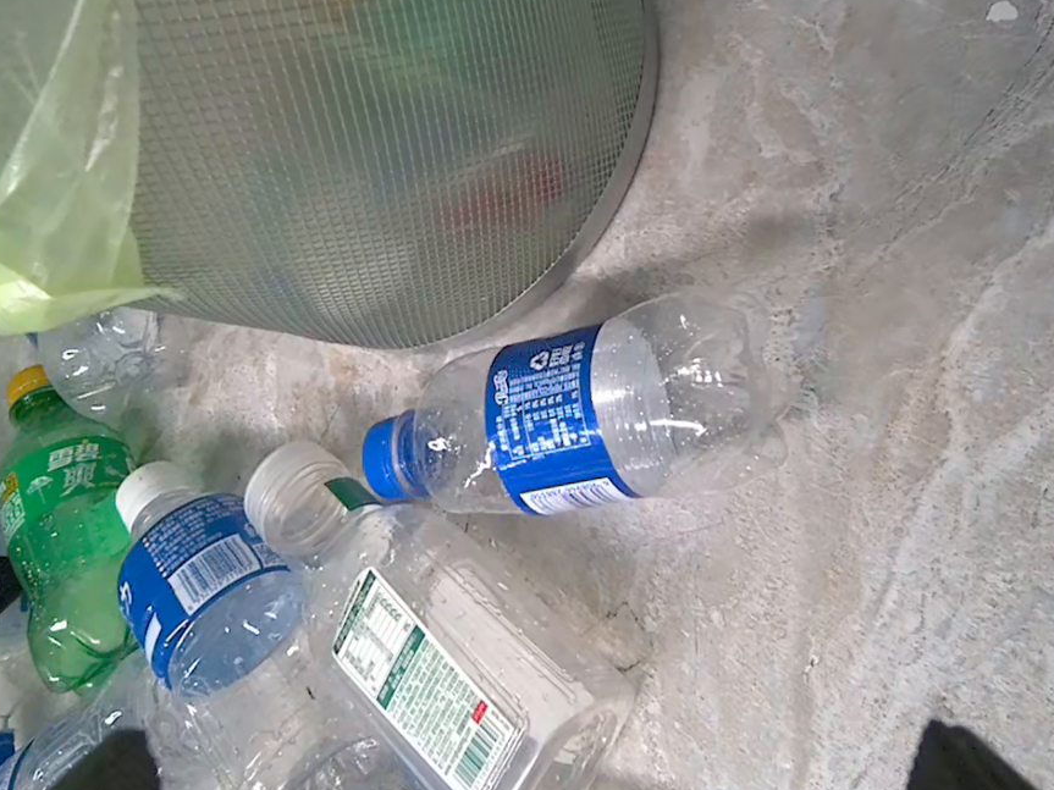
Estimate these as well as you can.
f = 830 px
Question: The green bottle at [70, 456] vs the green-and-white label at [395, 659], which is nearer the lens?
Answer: the green-and-white label

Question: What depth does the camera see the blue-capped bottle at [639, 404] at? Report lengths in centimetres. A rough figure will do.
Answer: 25 centimetres

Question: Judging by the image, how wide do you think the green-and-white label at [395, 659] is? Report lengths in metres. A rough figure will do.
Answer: 0.03 metres

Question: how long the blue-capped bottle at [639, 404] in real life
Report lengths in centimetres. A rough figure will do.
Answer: 15 centimetres

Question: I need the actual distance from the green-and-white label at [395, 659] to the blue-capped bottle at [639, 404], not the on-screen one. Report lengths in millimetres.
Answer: 112 millimetres

